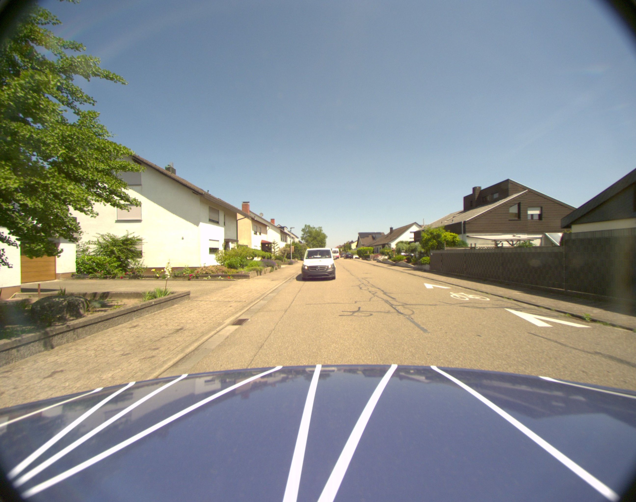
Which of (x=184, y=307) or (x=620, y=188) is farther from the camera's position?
(x=620, y=188)

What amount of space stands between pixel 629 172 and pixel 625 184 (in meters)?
0.59

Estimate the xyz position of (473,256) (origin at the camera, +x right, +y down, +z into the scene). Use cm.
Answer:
(795, 16, 1153)

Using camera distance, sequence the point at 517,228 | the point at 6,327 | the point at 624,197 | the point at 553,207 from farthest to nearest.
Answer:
the point at 553,207
the point at 517,228
the point at 624,197
the point at 6,327

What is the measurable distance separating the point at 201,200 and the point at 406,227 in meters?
35.6

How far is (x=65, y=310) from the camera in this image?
5.16m

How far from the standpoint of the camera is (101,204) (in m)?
4.90

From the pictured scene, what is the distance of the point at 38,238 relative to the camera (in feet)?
13.1

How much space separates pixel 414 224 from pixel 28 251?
4488 cm

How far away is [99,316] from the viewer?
6.00 meters

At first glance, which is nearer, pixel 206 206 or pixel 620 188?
pixel 620 188

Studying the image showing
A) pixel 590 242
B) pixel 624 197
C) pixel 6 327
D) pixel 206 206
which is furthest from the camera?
pixel 206 206

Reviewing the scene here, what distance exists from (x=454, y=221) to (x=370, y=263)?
987 centimetres

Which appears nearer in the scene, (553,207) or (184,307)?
(184,307)

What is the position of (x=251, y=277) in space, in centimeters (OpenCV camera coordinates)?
(-407, 144, 1337)

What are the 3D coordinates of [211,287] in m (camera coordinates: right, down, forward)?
(-5.20, 1.66, 10.73)

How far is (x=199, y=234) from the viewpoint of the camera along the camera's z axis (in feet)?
55.6

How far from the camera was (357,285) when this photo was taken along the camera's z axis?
34.1ft

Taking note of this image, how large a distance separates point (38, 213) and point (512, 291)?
40.5 feet

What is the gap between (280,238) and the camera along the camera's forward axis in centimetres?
4738

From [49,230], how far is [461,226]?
80.2 feet

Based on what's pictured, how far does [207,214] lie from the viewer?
17912mm

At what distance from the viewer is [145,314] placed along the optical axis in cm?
551
